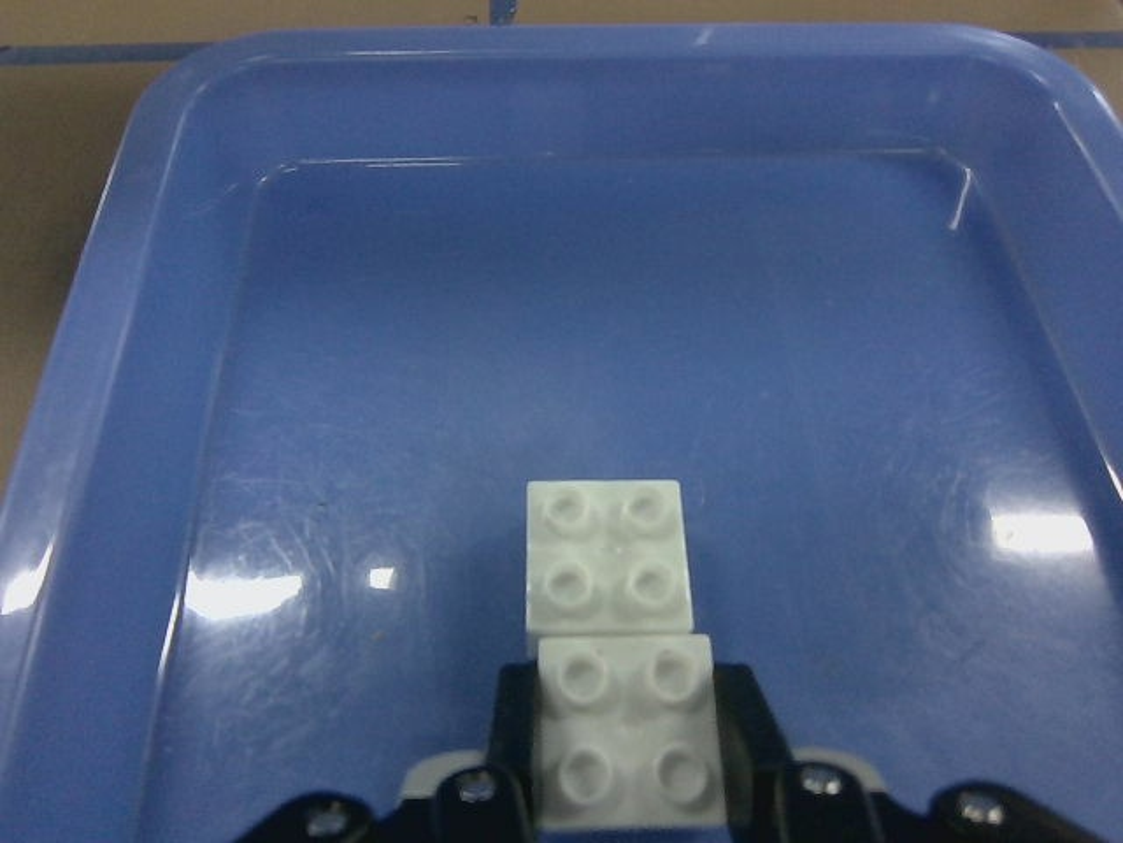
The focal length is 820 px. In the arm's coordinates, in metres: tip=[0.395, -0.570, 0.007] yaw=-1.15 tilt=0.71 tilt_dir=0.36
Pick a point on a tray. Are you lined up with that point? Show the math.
Tray: at (411, 273)
Going straight down, the gripper lands at: (625, 715)
Gap right in the picture ≈ -0.053 m
Gap up in the picture ≈ 0.119 m
Picture right, in the arm's axes = (cos(yaw), sin(yaw)) = (cos(-1.15), sin(-1.15)) = (0.408, -0.913)
Picture up, in the arm's axes = (-sin(yaw), cos(yaw)) = (0.913, 0.408)
Move = gap right × picture right + gap up × picture up = -0.053 × (0.408, -0.913) + 0.119 × (0.913, 0.408) = (0.087, 0.097) m
Target = tip + move = (0.395, -0.570) + (0.087, 0.097) = (0.482, -0.473) m
Distance to move = √(0.087² + 0.097²) = 0.130 m
Lined up (within 0.02 m)? 0.130 ≥ 0.02, so no
